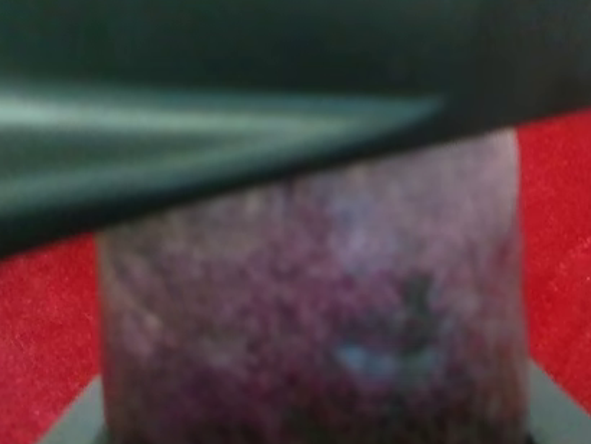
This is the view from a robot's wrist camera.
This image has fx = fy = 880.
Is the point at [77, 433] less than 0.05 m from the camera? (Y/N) N
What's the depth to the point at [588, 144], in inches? I'd estimate 16.6 in.
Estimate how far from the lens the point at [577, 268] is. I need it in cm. Depth: 37.6 cm.
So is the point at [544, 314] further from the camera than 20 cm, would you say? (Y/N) Y
